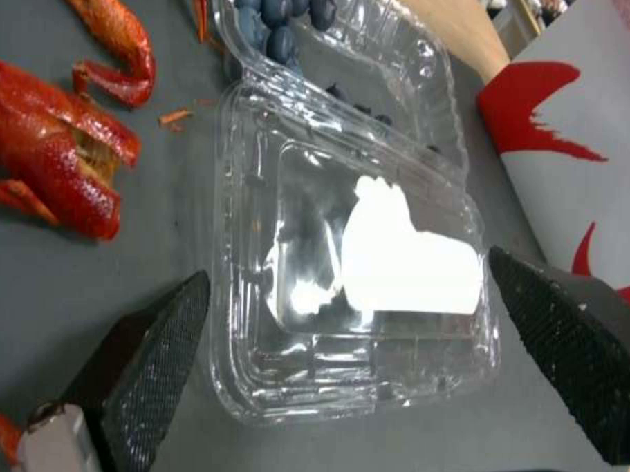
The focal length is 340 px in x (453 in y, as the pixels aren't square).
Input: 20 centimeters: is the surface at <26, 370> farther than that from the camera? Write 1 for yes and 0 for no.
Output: 0
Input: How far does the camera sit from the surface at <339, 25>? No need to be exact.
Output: It's 25 centimeters away.
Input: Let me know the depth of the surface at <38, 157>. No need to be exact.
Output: I'd say 10 centimeters.
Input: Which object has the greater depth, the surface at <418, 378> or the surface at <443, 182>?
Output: That would be the surface at <443, 182>.
